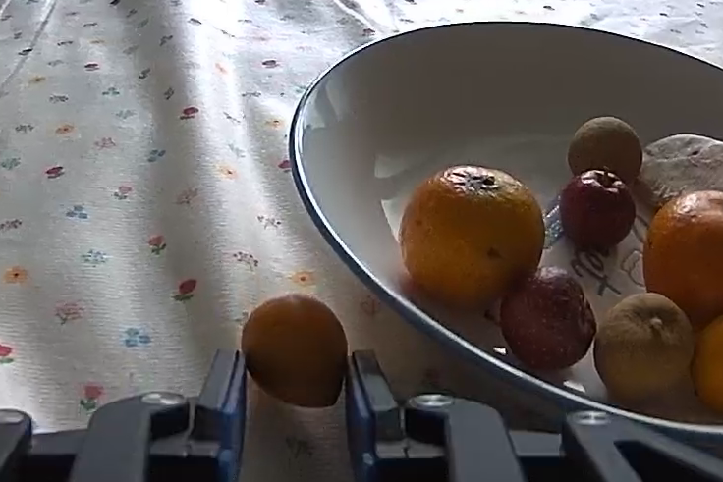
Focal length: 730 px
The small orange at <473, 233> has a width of 3.9 cm.
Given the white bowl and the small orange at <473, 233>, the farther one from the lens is the white bowl.
